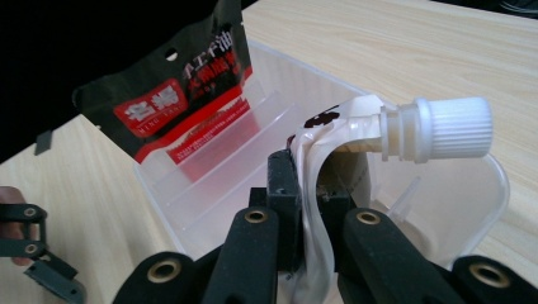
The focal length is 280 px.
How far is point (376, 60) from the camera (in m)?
0.322
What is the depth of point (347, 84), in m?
0.174
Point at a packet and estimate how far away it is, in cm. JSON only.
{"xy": [161, 105], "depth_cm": 17.9}
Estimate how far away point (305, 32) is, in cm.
39.9
